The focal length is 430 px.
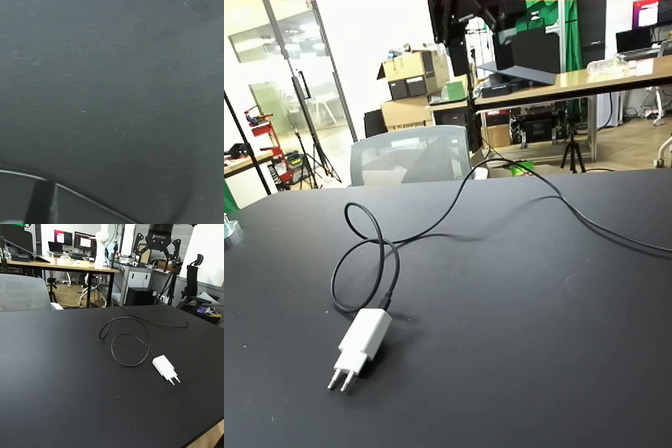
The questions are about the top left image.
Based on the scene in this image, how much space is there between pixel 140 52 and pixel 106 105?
57 mm

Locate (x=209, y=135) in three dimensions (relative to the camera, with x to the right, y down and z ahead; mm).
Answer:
(92, 23, 415)

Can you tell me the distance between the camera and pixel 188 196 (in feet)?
1.427

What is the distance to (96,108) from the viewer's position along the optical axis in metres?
0.402

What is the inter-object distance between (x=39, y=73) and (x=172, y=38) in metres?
0.120

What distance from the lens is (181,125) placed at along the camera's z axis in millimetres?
410

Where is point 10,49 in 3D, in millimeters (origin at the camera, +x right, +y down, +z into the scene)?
(-89, -54, 381)

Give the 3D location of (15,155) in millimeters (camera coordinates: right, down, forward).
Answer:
(-94, 43, 413)

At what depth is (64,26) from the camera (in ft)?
1.237

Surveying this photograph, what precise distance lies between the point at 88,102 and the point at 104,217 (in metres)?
0.125

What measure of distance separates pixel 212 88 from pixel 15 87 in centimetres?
17.8

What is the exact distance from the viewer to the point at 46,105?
1.306 ft

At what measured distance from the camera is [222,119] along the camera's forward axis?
0.410 m

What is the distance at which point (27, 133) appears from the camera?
0.406 metres

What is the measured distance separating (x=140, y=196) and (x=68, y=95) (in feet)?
0.417

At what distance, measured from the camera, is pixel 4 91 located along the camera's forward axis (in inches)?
15.45

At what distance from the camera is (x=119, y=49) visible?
38.5 cm

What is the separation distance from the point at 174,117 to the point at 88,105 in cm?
8.0
